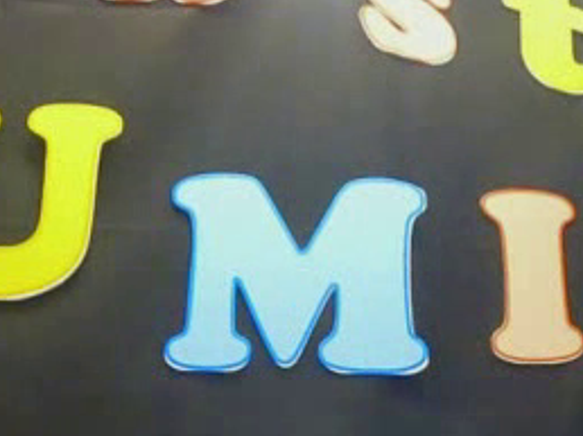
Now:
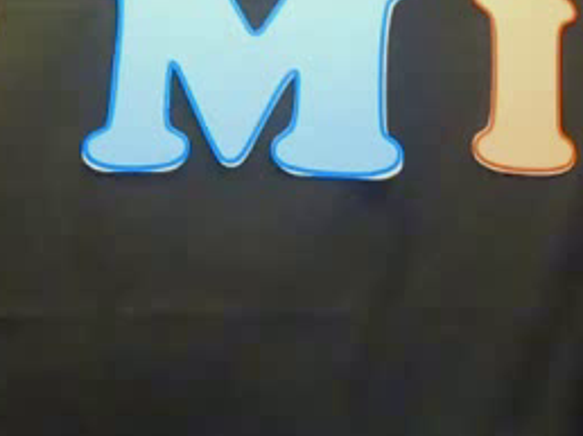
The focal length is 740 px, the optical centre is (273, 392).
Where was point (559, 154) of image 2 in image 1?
[568, 344]
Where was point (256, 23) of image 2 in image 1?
[302, 244]
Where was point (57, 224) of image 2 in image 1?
[144, 413]
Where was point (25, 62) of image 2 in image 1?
[119, 274]
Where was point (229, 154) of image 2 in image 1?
[284, 357]
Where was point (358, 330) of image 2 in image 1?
out of view
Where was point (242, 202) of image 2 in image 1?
[296, 396]
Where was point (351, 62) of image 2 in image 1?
[382, 274]
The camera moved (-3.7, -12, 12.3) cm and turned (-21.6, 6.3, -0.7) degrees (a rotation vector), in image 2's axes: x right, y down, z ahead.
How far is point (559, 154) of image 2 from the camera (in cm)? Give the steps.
Same point in image 1: (568, 344)
Lens distortion: too large to triangulate
Estimated depth ≈ 89.2 cm
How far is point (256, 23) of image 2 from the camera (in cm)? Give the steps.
Same point in image 1: (302, 244)
Lens distortion: too large to triangulate
Estimated depth ≈ 71.2 cm
